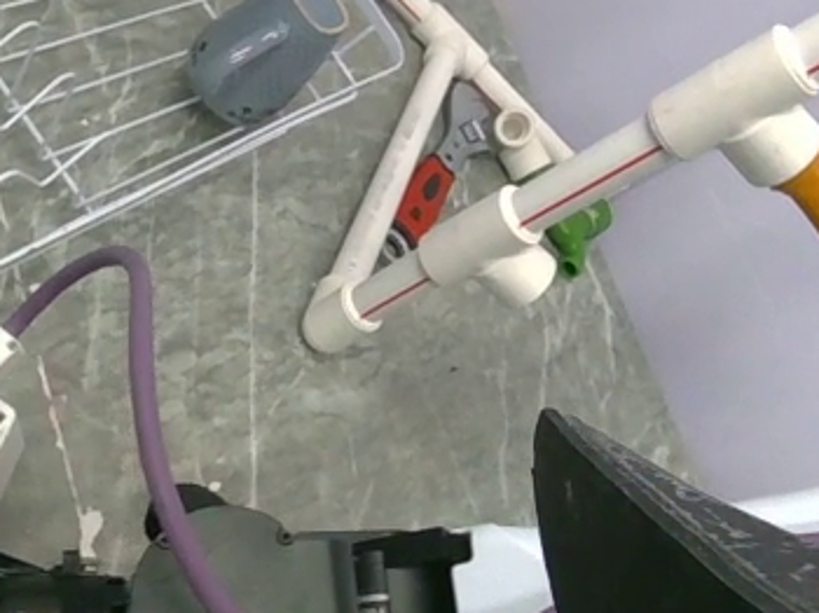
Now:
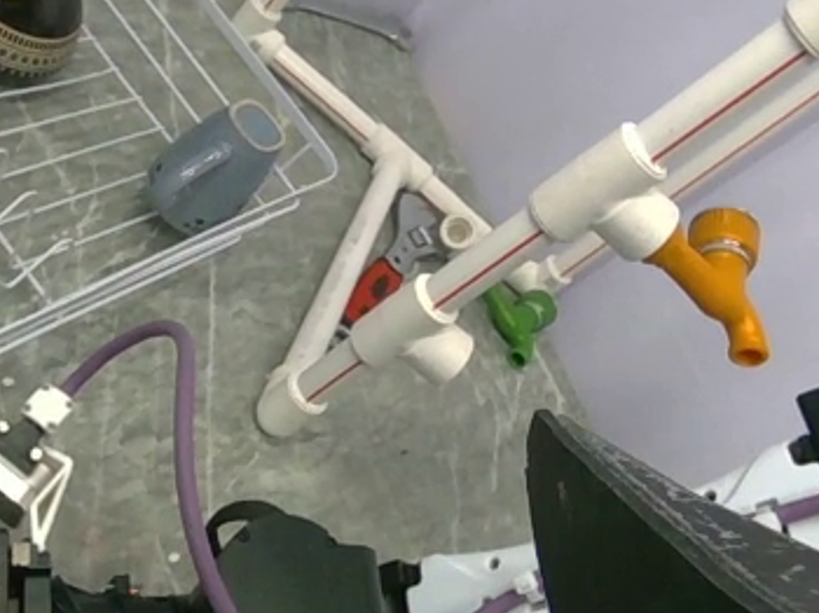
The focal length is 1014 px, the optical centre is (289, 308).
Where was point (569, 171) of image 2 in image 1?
[701, 80]
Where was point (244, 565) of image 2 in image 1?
moved
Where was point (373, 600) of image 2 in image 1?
moved
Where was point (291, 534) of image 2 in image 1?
moved
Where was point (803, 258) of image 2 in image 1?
out of view
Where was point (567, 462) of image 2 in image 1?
on the gripper
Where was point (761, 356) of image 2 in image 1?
out of view
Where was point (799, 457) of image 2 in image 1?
out of view
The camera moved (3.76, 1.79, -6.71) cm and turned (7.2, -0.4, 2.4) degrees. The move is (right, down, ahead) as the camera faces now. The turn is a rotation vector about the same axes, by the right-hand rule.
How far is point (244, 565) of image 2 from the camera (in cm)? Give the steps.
Same point in image 1: it moved, so can't triangulate
Depth by eye ≈ 37.1 cm
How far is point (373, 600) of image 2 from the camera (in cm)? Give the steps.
Same point in image 1: it moved, so can't triangulate
Depth by eye ≈ 38.1 cm
